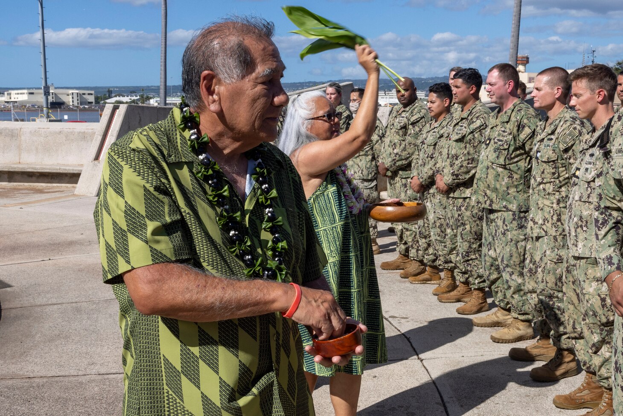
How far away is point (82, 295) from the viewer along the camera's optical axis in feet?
21.2

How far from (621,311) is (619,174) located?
590 mm

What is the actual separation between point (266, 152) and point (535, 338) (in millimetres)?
4125

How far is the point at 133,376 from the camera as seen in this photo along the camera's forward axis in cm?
194

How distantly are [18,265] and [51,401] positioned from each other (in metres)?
3.70

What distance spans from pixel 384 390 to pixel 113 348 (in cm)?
225

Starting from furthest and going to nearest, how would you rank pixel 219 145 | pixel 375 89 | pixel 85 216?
1. pixel 85 216
2. pixel 375 89
3. pixel 219 145

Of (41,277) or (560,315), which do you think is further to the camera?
(41,277)

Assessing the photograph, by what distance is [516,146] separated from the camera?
5.55 meters

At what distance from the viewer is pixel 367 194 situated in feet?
30.6

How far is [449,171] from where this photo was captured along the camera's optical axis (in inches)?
261

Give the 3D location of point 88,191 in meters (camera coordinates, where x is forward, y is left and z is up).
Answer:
(12.45, 4.45, 0.32)

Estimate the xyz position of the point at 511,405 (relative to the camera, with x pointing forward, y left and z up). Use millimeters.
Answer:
(4219, -1352, -1335)

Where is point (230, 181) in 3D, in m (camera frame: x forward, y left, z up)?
(2.06, 0.27, 0.09)

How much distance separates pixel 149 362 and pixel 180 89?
2.98ft

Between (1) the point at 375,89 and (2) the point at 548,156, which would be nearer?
(1) the point at 375,89

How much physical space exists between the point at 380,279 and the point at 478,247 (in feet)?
5.11

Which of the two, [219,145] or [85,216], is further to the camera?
[85,216]

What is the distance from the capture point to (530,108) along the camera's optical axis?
5.68 m

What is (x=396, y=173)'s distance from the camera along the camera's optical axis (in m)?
8.78

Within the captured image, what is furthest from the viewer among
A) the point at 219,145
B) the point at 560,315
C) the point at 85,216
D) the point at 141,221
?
the point at 85,216

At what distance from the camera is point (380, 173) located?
9.22 meters

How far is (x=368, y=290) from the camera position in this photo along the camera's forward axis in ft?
12.7
